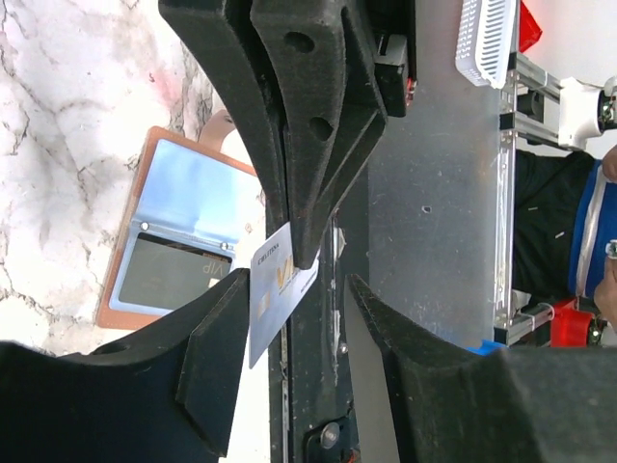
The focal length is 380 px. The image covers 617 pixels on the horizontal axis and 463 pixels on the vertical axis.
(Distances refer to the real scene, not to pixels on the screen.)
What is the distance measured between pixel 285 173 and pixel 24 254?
211 mm

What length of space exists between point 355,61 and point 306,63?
0.075 ft

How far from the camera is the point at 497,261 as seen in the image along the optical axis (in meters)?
0.74

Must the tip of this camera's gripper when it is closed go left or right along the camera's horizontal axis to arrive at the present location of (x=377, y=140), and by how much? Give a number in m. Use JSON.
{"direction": "right", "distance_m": 0.037}

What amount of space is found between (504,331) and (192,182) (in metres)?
0.67

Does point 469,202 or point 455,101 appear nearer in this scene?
point 455,101

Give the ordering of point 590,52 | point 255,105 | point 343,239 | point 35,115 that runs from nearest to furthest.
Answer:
point 255,105 → point 35,115 → point 343,239 → point 590,52

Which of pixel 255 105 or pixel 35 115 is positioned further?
pixel 35 115

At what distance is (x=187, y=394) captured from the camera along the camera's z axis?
76mm

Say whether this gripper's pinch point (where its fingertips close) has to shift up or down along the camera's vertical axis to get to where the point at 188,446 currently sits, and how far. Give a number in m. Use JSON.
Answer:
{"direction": "down", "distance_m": 0.025}

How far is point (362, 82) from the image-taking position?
0.425 feet

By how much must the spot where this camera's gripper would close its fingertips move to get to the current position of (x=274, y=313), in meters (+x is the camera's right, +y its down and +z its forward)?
(-0.010, 0.015, 0.016)

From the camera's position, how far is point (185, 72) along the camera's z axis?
1.028 ft

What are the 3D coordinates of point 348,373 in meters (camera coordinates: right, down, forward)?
(0.046, 0.169, 0.462)

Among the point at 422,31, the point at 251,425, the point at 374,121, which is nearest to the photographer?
the point at 374,121

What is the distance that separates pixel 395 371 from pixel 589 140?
3.735 feet

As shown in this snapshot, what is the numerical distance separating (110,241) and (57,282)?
0.144 feet

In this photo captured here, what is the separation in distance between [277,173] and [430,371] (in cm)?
11.2

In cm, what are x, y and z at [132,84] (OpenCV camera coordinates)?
(-13.7, -11.6, 28.6)

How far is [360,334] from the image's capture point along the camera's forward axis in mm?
99

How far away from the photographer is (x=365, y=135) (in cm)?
17.3

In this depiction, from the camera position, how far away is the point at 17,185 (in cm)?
24.4

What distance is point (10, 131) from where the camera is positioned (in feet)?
0.79

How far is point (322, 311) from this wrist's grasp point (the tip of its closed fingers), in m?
0.29

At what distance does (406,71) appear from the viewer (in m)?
0.14

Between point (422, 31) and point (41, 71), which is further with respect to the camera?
point (422, 31)

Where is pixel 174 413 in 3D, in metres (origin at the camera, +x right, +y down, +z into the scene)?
(-0.025, 0.032, 0.069)
